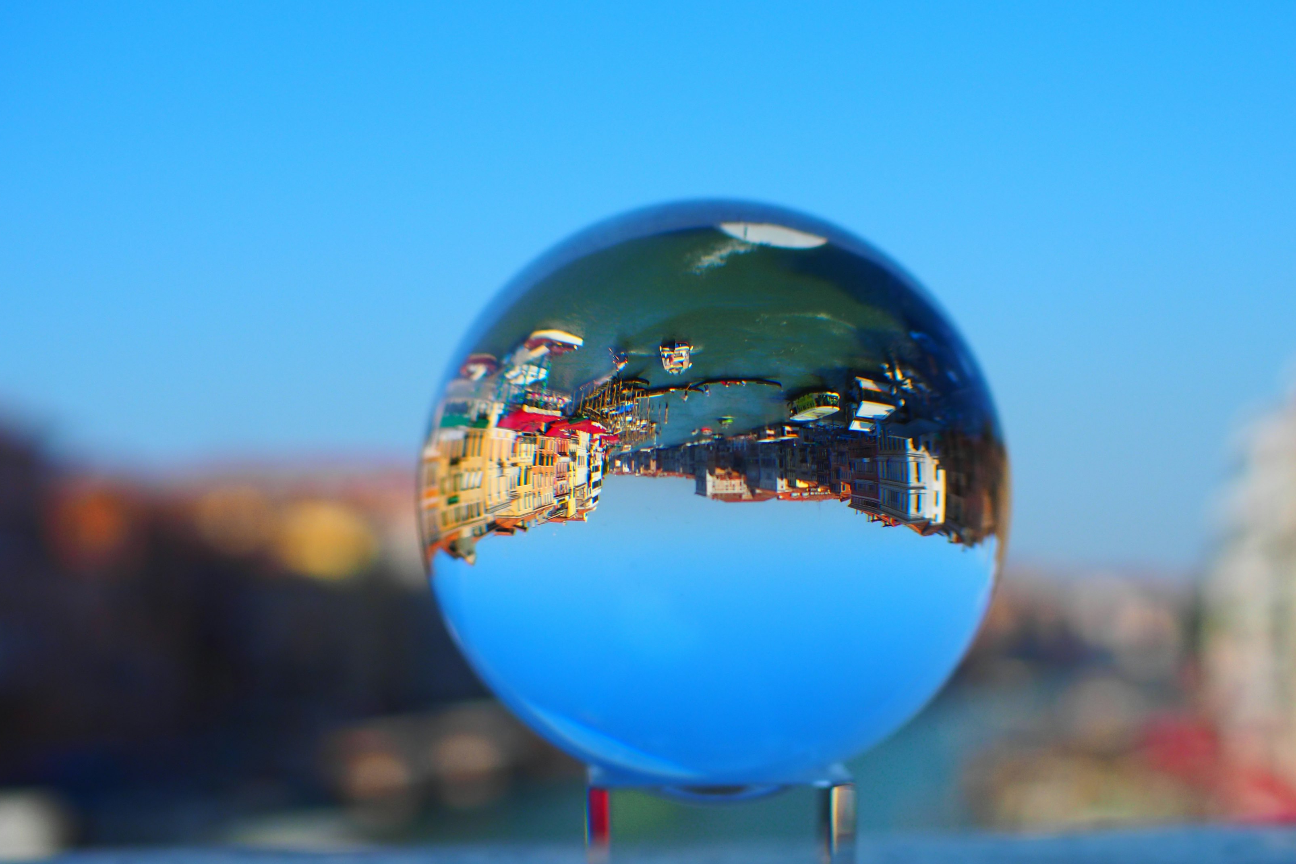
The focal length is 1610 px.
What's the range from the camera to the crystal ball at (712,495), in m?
0.203 m

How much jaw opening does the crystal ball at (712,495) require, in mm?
77 mm

